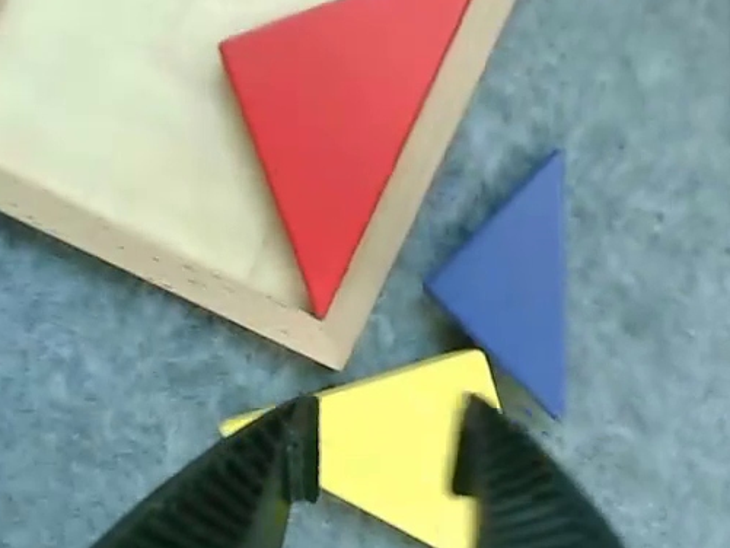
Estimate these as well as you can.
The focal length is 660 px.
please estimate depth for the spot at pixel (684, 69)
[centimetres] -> About 16.5 centimetres from the camera.
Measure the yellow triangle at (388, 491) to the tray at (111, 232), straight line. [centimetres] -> Looks like 9.1 centimetres.
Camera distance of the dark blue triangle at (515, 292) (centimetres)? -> Estimated at 15.4 centimetres.
